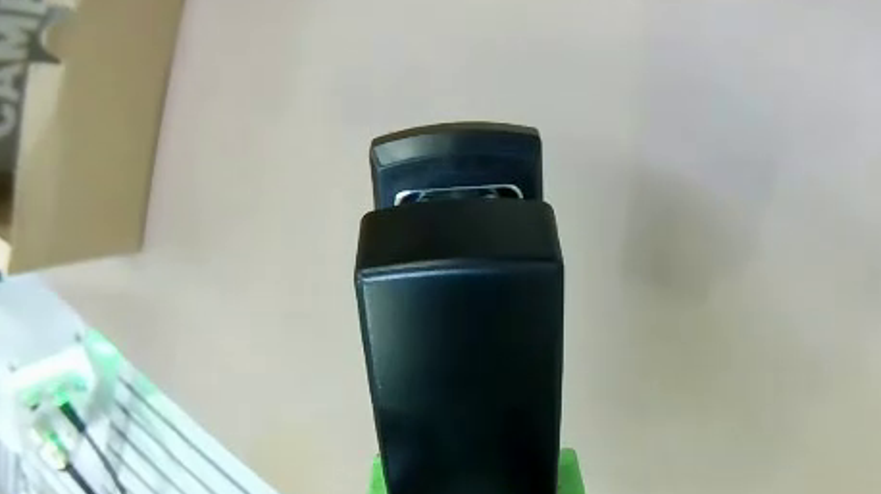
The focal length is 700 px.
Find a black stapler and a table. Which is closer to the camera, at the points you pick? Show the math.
Black stapler: pixel (458, 312), depth ~ 9.6 cm
Table: pixel (724, 141), depth ~ 22.0 cm
Comparison: 9.6 < 22.0
Closer to the camera: black stapler
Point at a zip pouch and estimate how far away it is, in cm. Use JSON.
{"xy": [6, 66], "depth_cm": 33.7}
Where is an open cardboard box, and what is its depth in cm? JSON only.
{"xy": [110, 62], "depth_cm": 29.8}
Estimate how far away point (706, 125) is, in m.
0.222
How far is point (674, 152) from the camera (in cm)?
23.0
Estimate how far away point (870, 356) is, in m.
0.209
